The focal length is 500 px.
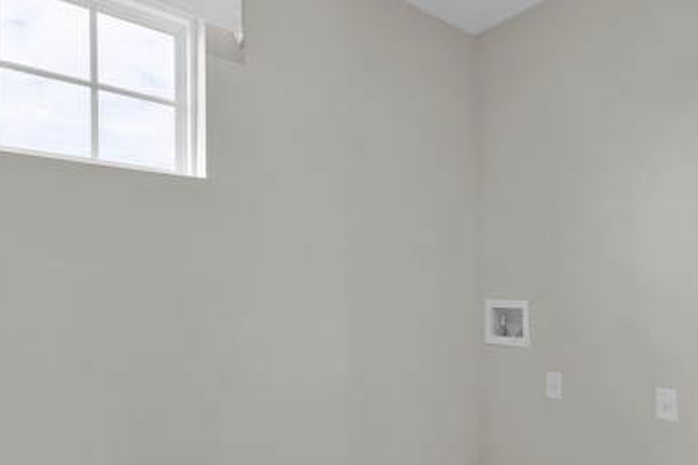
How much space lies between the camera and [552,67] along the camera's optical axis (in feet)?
7.64

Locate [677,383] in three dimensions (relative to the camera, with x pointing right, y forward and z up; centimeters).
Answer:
(126, 175, -58)

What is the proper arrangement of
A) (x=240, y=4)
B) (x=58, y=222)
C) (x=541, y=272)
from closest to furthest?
(x=58, y=222) → (x=240, y=4) → (x=541, y=272)

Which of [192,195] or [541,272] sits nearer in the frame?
[192,195]

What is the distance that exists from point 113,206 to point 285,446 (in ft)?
3.44

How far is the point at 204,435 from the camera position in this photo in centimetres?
175

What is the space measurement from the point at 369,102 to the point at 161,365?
4.52 feet

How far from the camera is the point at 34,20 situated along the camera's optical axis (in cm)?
169

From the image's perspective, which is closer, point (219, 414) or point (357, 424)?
point (219, 414)

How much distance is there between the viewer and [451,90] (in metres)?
2.62

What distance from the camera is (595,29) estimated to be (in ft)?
7.11

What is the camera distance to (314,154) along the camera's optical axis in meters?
2.12

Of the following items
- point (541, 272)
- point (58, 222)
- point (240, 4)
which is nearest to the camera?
point (58, 222)

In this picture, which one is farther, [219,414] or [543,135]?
[543,135]

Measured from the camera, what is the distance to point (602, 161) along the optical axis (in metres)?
2.08

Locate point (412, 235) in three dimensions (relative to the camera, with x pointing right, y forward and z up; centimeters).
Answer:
(31, 239, -2)

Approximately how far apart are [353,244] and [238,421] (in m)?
0.84

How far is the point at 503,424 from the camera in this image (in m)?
2.41

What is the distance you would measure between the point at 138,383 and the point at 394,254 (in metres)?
1.17

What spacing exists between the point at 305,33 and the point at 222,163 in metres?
0.67

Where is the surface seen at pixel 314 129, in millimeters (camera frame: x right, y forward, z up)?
(-129, 2128, 407)

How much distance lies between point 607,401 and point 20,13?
8.08 feet

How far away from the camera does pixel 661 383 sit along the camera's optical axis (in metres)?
1.80
